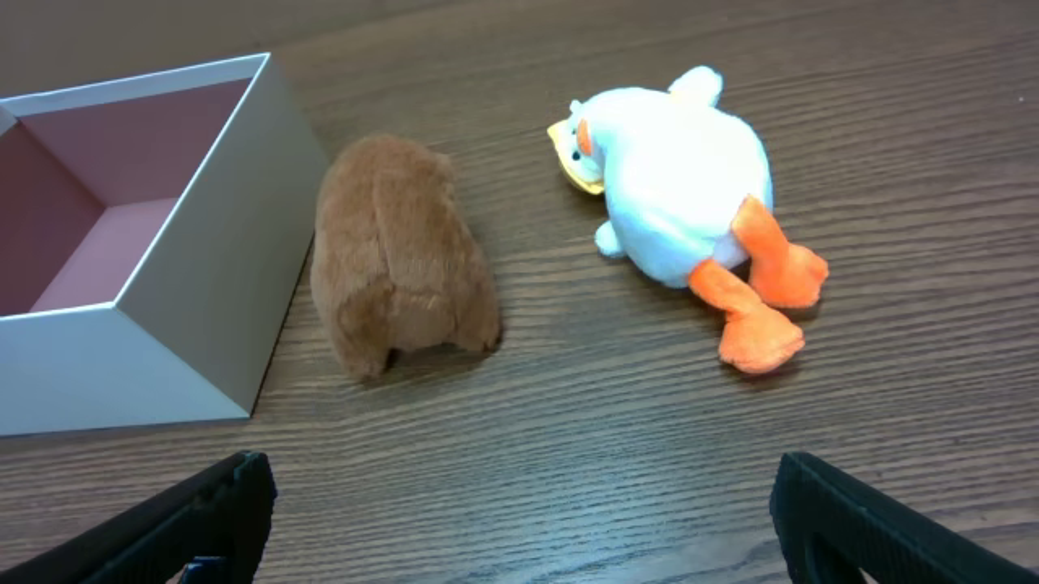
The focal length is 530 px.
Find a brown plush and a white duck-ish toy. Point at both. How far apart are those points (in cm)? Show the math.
Brown plush: at (401, 281), depth: about 21.3 cm
White duck-ish toy: at (655, 148), depth: about 23.4 cm
Gap across the image: about 12.3 cm
Depth gap = 23.4 - 21.3 = 2.1 cm
Total distance = sqrt(gap across the image^2 + depth gap^2) = sqrt(12.3^2 + 2.1^2) = 12.5 cm
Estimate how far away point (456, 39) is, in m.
0.48
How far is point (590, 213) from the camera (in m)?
0.31
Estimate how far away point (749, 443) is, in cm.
20.8
